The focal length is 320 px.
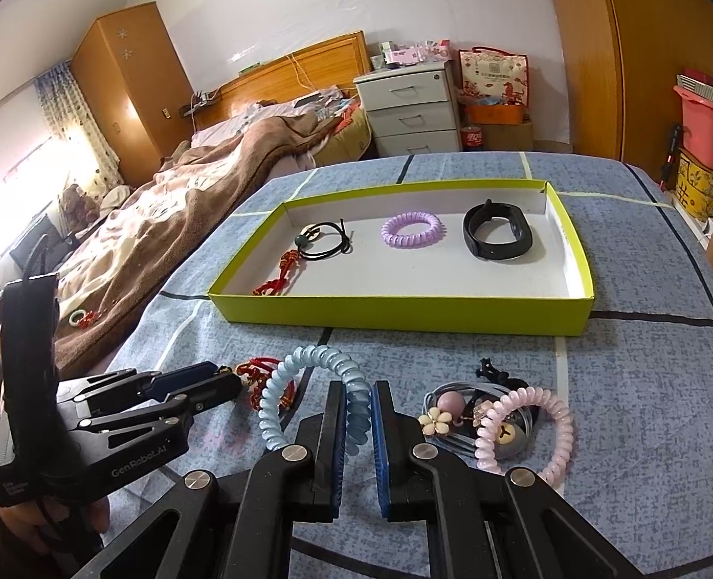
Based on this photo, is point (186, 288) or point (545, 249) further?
point (186, 288)

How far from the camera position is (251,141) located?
2.954 feet

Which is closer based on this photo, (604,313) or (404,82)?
(604,313)

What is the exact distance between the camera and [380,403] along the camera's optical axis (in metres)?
0.098

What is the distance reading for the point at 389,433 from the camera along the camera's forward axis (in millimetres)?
83

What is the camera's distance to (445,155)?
1.268ft

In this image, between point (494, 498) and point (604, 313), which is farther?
point (604, 313)

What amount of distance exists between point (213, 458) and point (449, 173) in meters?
0.364

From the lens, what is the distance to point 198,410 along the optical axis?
0.523 ft

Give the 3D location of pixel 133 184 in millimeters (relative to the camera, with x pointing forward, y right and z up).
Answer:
(2088, -1894, 939)

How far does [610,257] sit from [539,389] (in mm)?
149

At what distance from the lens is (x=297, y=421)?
0.559 ft

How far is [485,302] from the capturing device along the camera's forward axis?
6.23 inches

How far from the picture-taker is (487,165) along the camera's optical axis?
0.335 meters

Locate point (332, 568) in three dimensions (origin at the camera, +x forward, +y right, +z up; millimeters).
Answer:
(103, -11, -129)

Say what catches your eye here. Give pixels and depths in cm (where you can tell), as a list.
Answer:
- purple coil hair tie [413, 228]
- light blue coil hair tie [307, 383]
- black band [498, 238]
- lime-green tray [409, 317]: 18.6 cm
- pink coil hair tie [529, 429]

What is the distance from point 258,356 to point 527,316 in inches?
7.17

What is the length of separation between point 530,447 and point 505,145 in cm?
159.8
